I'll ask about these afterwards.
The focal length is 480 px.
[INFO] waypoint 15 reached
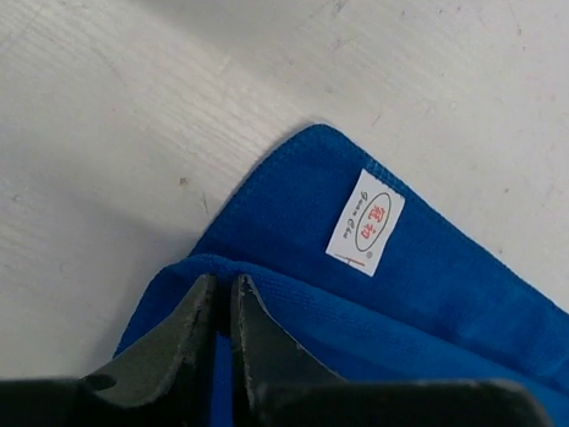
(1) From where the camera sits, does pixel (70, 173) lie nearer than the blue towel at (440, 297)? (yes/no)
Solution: yes
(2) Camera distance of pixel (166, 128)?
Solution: 163 millimeters
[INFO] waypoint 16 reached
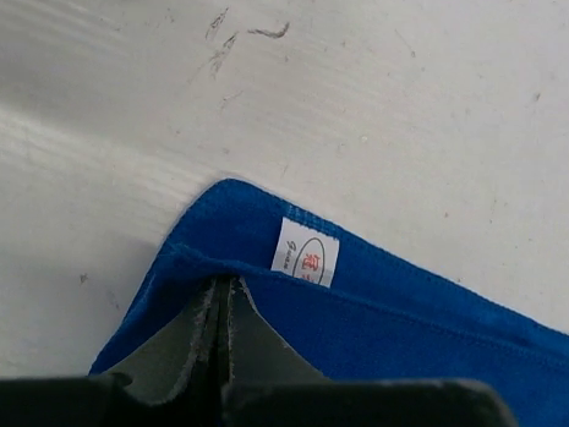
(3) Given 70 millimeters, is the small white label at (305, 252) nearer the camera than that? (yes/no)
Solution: no
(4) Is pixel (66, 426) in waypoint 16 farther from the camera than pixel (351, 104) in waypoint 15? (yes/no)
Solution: no
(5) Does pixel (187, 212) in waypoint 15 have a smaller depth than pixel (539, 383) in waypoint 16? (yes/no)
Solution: yes
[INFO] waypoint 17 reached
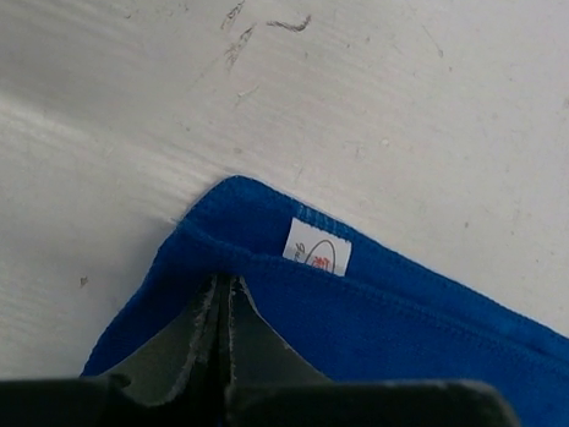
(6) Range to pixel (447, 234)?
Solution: 189 millimeters
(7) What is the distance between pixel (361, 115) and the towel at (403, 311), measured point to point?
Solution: 73 millimeters
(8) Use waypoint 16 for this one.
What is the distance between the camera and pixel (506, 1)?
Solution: 214 millimeters
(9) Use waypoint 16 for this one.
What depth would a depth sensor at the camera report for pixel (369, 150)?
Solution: 189 millimeters
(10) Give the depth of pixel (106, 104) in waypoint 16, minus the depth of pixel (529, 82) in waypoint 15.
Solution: -55 millimeters
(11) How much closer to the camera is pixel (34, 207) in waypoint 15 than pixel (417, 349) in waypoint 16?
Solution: 37 millimeters
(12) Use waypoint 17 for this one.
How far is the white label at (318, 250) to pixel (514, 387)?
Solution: 105 millimeters
